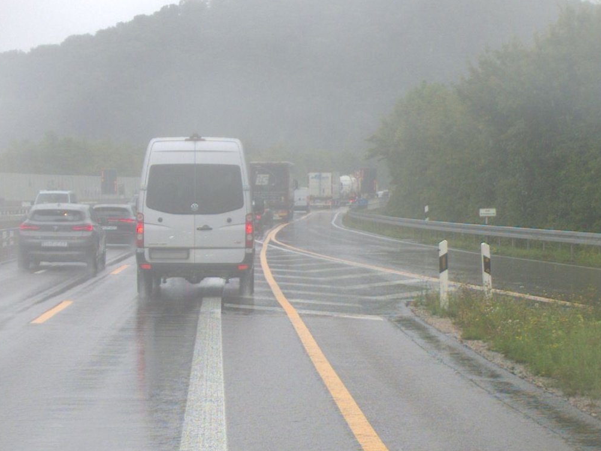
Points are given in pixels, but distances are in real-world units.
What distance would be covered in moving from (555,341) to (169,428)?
13.4 metres

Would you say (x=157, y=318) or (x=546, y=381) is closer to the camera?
(x=546, y=381)

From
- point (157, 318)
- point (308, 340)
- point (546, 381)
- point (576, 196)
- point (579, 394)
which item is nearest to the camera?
point (579, 394)

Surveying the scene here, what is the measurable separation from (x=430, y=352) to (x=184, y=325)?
39.9 feet

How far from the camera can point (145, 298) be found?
3350 cm

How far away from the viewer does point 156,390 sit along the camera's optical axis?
33059 mm

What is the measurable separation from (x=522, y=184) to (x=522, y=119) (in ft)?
10.2

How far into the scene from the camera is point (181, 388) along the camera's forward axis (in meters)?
33.2

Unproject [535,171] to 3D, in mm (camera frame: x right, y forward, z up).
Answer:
(8897, 78420, 2047)

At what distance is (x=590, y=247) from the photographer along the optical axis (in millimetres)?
55755

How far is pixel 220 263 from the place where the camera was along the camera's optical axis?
3314 cm

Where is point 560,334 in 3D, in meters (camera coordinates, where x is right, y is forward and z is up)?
(2.69, 21.39, -1.12)

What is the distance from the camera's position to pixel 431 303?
106 ft

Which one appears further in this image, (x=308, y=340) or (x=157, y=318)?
(x=157, y=318)

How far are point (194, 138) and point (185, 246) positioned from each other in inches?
69.3

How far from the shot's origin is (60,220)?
45258 millimetres

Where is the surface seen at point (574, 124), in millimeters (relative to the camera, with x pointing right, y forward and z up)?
(9548, 72060, 3487)

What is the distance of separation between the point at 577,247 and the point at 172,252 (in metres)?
25.6

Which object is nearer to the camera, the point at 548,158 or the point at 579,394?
the point at 579,394

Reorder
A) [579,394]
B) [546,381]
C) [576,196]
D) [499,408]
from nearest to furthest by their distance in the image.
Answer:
[499,408]
[579,394]
[546,381]
[576,196]

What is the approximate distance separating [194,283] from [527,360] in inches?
512

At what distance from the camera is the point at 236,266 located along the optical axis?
109 ft

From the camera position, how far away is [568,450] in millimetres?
13143
